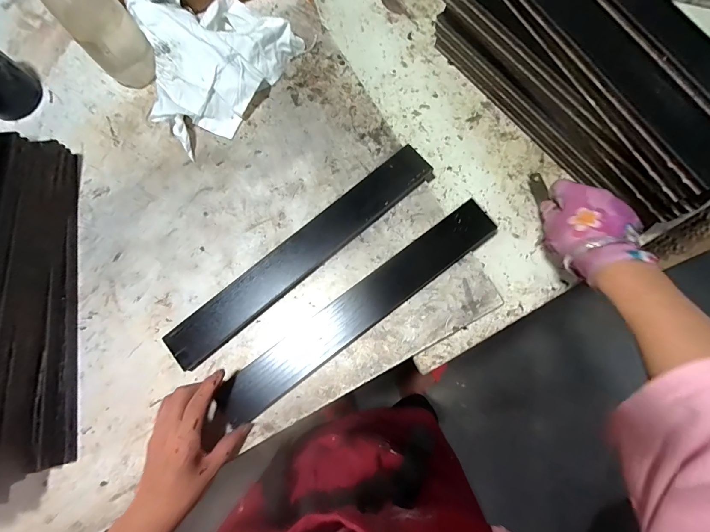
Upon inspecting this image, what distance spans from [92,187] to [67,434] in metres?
0.314

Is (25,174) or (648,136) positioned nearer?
(648,136)

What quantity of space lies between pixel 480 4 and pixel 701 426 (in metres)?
0.485

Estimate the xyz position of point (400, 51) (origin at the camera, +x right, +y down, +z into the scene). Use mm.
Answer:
(70, -334, 530)

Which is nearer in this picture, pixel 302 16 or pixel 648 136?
pixel 648 136

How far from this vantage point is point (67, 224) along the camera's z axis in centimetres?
44.3

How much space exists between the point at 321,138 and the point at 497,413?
49.96 inches

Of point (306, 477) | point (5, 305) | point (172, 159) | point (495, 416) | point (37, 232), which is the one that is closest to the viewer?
point (306, 477)

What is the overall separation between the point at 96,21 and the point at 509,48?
0.522 m

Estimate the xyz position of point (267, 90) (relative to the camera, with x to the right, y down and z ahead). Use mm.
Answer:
(-127, -256, 497)

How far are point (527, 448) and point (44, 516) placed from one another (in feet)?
4.336

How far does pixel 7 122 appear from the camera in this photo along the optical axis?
498 millimetres

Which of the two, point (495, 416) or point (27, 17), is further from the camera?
point (495, 416)

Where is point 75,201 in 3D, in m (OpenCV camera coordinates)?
(-0.376, -0.087, 0.460)

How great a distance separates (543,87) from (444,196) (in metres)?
0.175

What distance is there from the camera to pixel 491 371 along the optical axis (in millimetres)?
1342

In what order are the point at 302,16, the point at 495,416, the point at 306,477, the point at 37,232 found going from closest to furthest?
the point at 306,477 → the point at 37,232 → the point at 302,16 → the point at 495,416

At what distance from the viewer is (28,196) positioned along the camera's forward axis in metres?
0.395

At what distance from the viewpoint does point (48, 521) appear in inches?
15.24

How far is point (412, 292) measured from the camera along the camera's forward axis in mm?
421

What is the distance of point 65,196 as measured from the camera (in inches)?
17.47

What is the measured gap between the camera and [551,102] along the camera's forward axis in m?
0.431

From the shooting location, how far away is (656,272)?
293 millimetres
